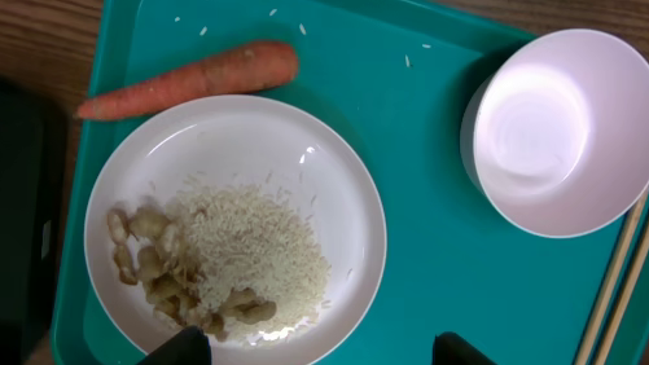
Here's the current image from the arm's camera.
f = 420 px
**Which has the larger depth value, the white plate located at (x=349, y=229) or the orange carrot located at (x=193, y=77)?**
The white plate

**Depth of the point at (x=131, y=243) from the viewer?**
Roughly 0.263 m

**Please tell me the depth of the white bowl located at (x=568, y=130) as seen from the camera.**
Roughly 0.288 m

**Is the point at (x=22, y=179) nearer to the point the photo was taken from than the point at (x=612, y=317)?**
Yes

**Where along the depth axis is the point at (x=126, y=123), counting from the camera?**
Roughly 0.259 m

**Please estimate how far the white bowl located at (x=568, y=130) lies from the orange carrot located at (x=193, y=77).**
Roughly 0.246 m

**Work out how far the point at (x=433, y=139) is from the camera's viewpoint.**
Roughly 0.284 m

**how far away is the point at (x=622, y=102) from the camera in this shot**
Roughly 0.266 m

